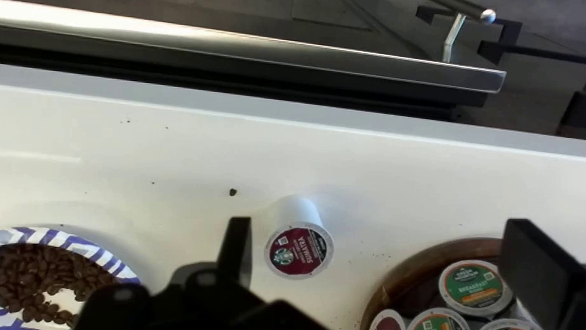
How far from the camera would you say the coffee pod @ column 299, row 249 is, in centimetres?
The coffee pod @ column 299, row 249 lies at roughly 31.8 centimetres from the camera.

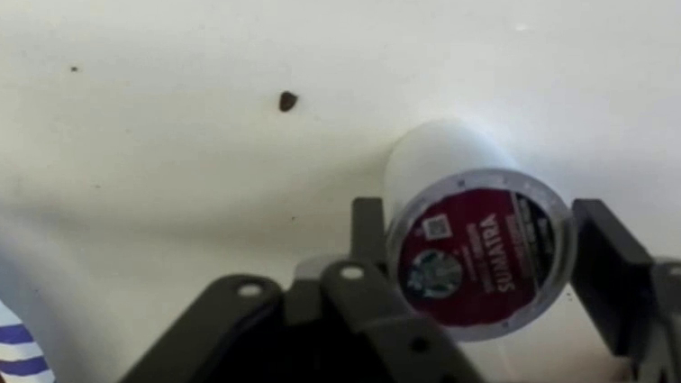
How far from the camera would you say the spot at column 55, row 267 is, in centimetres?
The spot at column 55, row 267 lies at roughly 20.8 centimetres from the camera.

